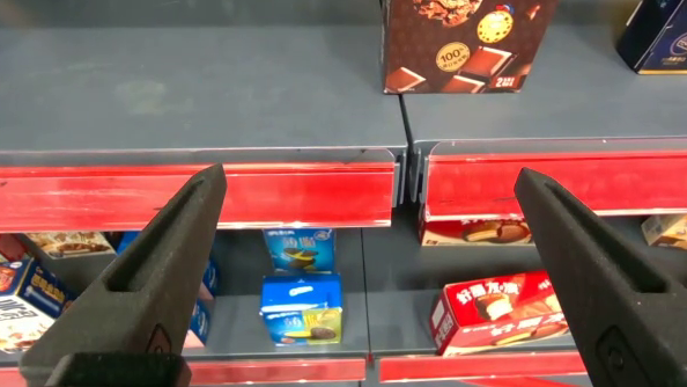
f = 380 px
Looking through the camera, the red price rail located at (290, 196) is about 22.9 centimeters away.
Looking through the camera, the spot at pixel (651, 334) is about 6.7 centimeters away.
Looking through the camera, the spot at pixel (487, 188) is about 23.0 centimeters away.
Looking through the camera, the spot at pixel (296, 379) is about 56.5 centimeters away.
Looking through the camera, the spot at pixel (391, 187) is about 22.6 centimeters away.
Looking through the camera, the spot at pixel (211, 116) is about 23.4 centimeters away.
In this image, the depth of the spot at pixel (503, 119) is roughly 22.9 centimeters.
